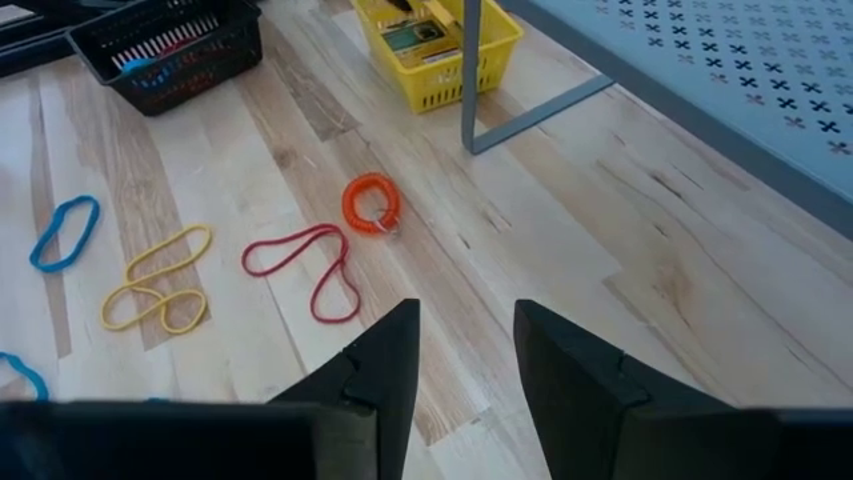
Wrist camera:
**How wide is the orange coil at (371, 180) where the fingers would close on it? (Unit: mm) No need to be exact. Digits only.**
44

**camera to the orange coil at (371, 180) distance pls
(Unit: mm) No need to be exact. Digits only.**
352

